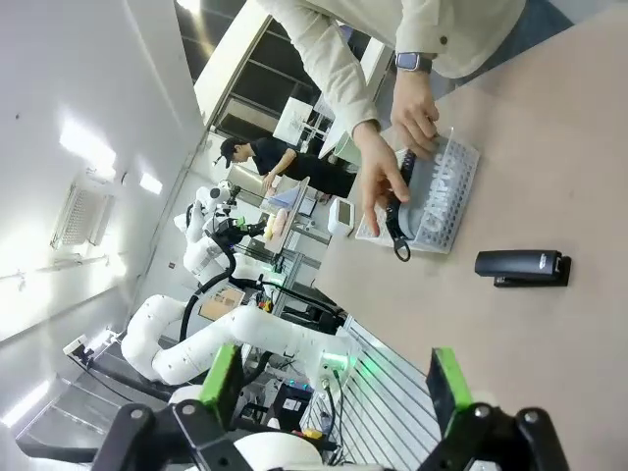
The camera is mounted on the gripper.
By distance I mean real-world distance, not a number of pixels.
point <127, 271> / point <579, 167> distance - 5255 millimeters
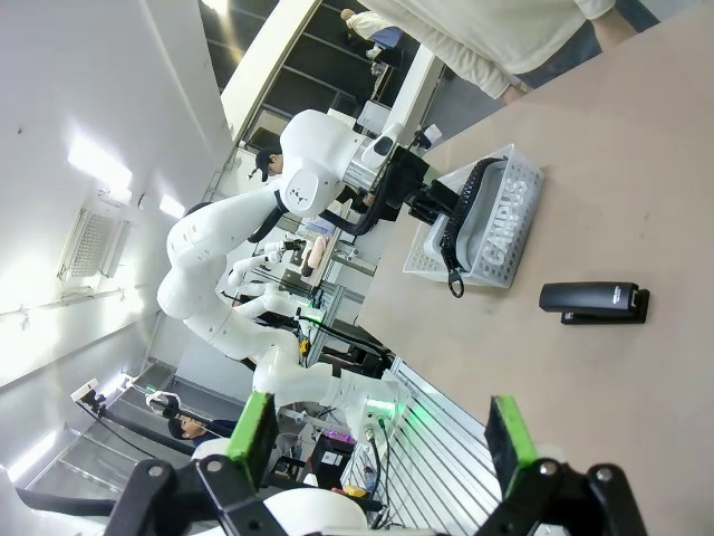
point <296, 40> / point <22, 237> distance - 5052 millimeters
